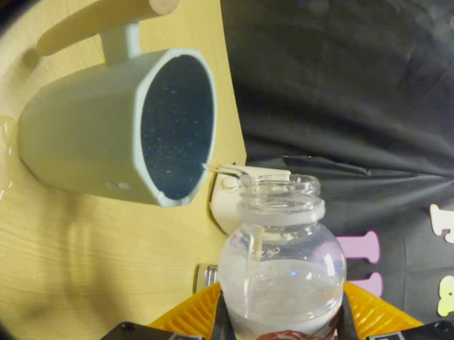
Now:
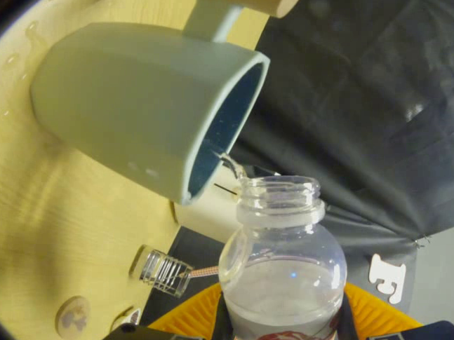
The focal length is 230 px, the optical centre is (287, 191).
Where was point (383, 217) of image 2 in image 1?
[426, 165]
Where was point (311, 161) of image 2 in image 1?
[333, 133]
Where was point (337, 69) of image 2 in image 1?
[313, 37]
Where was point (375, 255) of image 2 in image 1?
[432, 206]
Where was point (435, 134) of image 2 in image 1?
[437, 68]
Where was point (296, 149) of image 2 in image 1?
[314, 127]
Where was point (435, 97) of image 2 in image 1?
[418, 34]
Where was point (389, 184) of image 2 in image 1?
[418, 131]
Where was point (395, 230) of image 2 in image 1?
[443, 175]
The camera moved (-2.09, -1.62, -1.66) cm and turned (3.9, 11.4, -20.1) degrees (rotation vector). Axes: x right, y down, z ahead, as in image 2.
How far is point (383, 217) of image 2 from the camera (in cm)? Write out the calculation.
In image 1: (426, 165)
Lens distortion: too large to triangulate
Depth by eye ≈ 126.7 cm
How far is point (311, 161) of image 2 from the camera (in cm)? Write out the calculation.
In image 1: (333, 133)
Lens distortion: too large to triangulate
Depth by eye ≈ 104.5 cm
